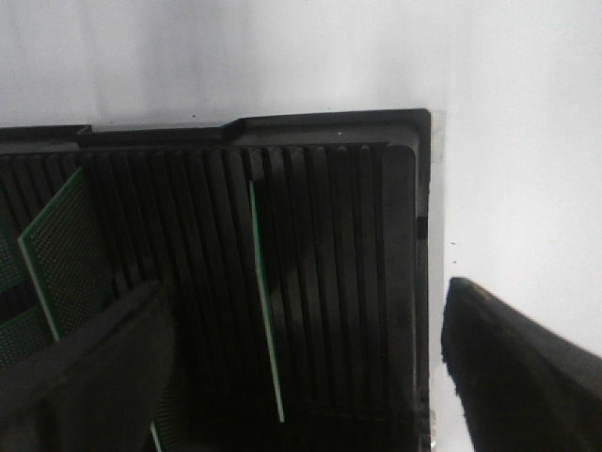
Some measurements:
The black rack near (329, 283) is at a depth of twenty-two centimetres.
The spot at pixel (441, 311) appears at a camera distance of twenty-four centimetres.
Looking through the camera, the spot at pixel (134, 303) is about ten centimetres away.
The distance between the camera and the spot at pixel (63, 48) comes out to twenty-four centimetres.
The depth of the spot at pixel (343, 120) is twenty-two centimetres.
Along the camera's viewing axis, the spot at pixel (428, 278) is twenty-three centimetres out.
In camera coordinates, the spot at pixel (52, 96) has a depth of twenty-five centimetres.
